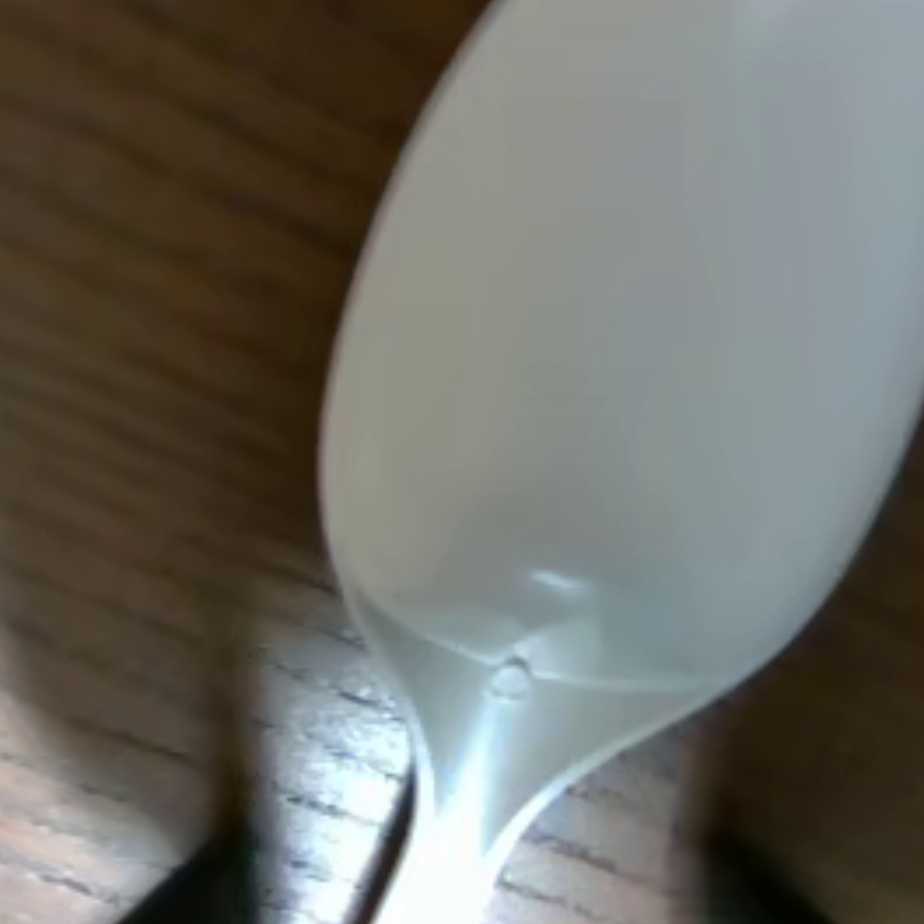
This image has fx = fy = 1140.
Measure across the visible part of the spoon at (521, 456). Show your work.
Real size ≈ 3.9 cm
Endpoints: (329, 392), (843, 564)
Size in pixels = √((843 - 329)² + (564 - 392)²) = 542 px
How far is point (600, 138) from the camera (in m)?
0.069
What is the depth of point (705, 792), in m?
0.093
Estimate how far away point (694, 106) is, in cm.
6.8
